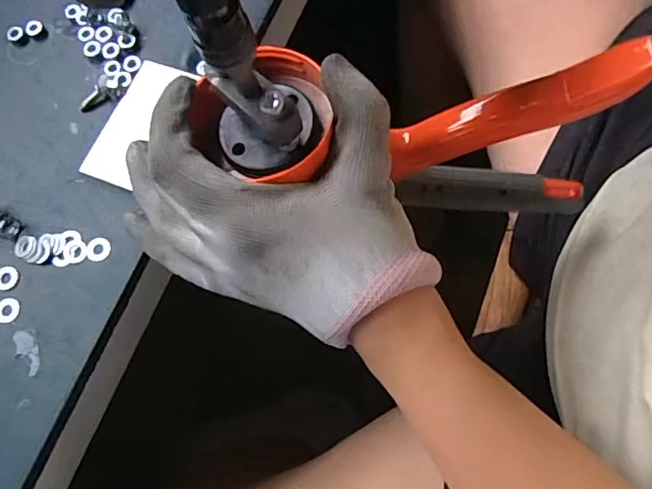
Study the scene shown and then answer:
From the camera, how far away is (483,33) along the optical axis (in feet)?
1.402

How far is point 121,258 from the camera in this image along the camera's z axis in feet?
0.846

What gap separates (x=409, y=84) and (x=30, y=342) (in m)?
0.487

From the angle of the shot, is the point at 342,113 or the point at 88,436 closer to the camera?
the point at 342,113

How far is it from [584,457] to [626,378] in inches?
2.05

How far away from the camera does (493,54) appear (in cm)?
43.1

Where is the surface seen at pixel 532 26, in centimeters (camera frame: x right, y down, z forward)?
(15.9, -16.8, 39.8)

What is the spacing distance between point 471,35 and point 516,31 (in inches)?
1.62

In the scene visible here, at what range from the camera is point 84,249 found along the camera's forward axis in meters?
0.262

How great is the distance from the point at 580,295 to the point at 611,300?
22mm

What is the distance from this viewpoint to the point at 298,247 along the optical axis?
0.657 ft

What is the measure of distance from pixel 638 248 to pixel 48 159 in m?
0.326

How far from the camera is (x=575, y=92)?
0.197m

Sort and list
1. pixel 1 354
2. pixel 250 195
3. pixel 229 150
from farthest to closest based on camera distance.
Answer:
pixel 1 354, pixel 229 150, pixel 250 195

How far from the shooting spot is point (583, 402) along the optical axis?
0.286 m

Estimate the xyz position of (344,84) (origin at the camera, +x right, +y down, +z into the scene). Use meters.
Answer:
(0.007, -0.062, 0.200)

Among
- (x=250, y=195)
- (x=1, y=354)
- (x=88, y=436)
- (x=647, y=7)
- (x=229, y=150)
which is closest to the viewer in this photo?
(x=250, y=195)

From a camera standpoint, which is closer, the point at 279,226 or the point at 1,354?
the point at 279,226

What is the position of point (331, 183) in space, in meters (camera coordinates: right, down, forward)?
(0.002, -0.025, 0.207)

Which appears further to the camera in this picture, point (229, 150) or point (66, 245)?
point (66, 245)

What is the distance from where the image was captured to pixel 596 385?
0.920 ft

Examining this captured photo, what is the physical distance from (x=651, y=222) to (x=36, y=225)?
1.090ft

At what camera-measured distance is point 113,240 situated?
262 mm
